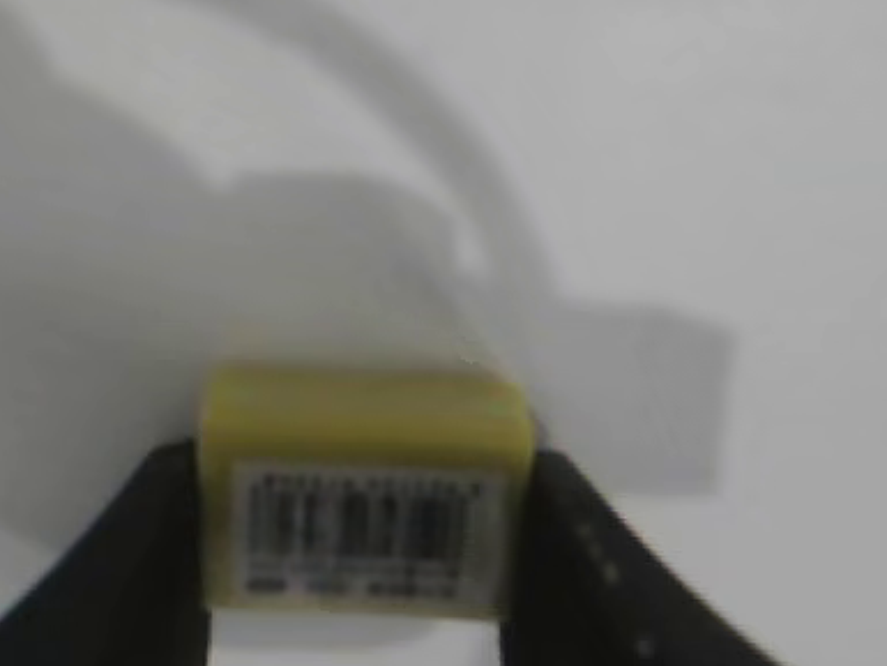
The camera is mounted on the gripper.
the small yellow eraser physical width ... 1.2 inches
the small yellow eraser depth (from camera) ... 4.3 inches
